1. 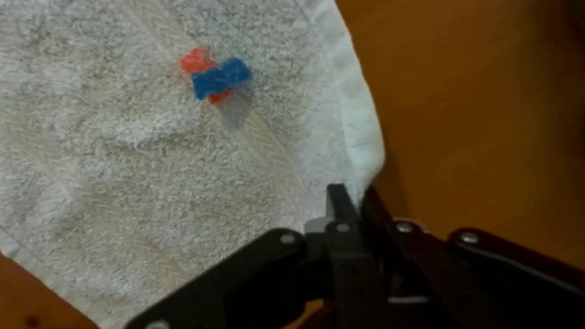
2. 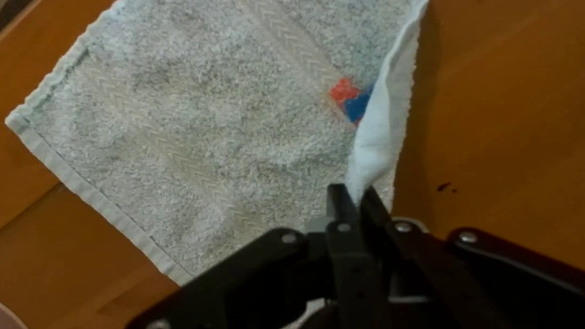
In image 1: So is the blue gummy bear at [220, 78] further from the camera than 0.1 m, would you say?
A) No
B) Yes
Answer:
B
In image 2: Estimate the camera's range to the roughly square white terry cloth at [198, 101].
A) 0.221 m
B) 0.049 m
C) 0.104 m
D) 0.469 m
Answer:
A
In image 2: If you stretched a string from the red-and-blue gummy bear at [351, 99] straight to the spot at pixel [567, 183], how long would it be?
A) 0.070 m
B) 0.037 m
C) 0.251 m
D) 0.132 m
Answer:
D
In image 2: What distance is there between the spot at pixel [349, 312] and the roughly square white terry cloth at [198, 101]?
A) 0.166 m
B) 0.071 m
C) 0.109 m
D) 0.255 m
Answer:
A
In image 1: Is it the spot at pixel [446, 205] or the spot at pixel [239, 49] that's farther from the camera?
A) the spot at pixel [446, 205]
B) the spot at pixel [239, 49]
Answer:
A
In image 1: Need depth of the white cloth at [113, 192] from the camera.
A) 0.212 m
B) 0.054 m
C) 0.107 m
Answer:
A
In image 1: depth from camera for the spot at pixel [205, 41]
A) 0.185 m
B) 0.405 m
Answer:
A
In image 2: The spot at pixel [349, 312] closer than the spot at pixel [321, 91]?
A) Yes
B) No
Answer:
A
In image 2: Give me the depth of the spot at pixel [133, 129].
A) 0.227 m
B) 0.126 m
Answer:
A
